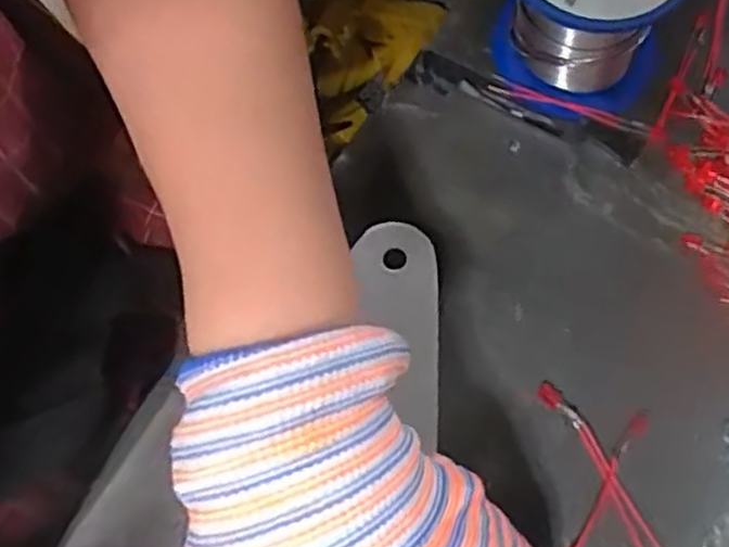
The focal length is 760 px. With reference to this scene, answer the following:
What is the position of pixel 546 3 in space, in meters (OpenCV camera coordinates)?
(0.058, -0.087, 0.232)

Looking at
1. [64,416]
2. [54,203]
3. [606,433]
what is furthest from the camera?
[54,203]

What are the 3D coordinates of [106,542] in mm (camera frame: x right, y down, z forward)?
(-78, 84, 267)

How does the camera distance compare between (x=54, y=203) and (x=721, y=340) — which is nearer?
(x=721, y=340)

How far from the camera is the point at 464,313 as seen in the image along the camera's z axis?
26.7 centimetres

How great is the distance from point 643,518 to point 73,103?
0.287 meters

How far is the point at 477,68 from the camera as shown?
0.975 feet

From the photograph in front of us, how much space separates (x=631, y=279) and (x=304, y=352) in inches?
5.69

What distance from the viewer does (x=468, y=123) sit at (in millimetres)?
290

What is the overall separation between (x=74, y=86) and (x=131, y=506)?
0.184 meters

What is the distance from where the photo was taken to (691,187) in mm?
269

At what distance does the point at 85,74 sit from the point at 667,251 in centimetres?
25.9

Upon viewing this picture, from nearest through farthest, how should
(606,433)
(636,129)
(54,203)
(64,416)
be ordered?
(606,433) < (636,129) < (64,416) < (54,203)

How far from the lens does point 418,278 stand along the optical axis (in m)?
0.265

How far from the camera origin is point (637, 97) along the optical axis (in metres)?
0.283

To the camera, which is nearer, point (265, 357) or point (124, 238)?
point (265, 357)

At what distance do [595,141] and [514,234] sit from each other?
0.168 ft

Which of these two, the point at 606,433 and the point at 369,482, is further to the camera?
the point at 606,433

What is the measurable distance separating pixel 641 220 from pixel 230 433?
6.81 inches

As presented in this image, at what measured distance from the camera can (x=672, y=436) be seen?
0.246 meters

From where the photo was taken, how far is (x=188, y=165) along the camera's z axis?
20.6 cm

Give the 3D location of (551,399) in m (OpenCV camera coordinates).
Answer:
(0.064, 0.043, 0.254)

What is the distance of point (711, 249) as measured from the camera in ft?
0.862
